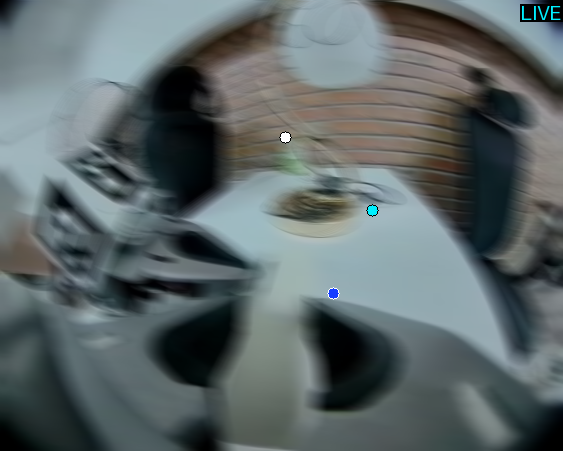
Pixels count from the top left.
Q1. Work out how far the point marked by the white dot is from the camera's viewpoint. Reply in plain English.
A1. 58.6 cm, roughly.

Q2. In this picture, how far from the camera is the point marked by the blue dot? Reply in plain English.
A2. Roughly 15.3 cm.

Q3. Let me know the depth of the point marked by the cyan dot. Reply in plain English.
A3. The depth is 27.7 cm.

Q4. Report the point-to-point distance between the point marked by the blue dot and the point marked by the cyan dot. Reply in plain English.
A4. Estimated: 20.5 cm.

